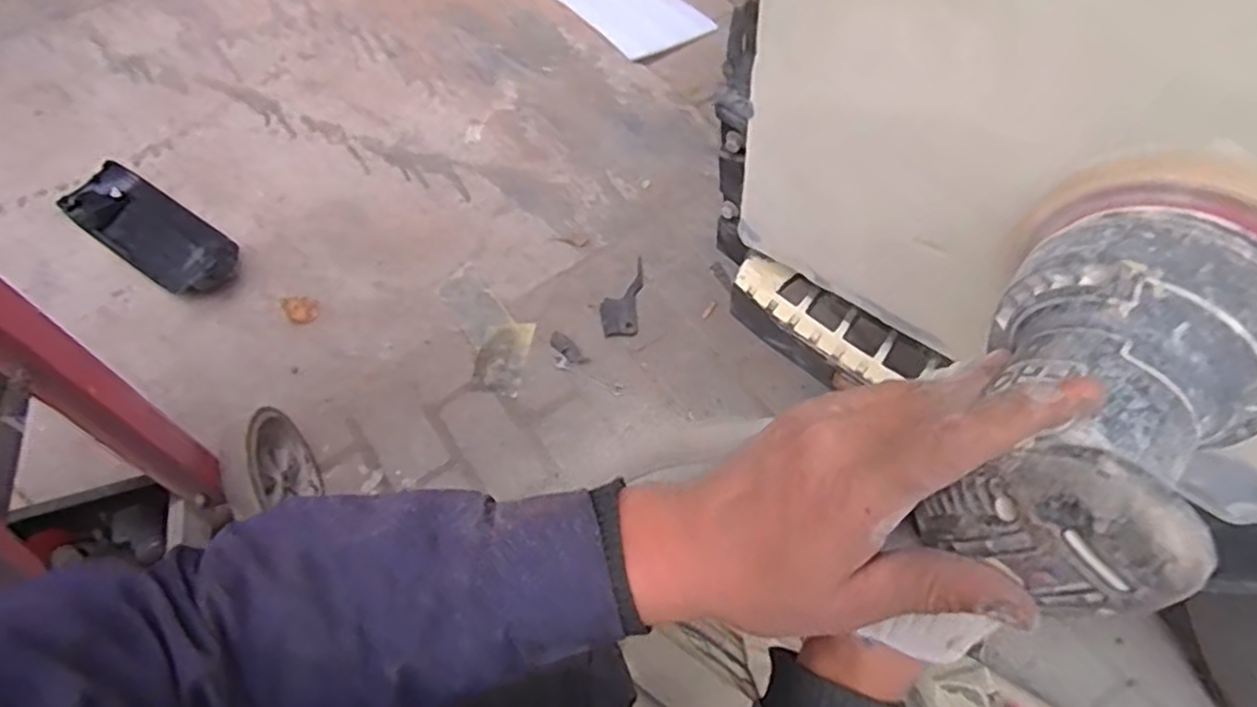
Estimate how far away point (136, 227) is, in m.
1.110
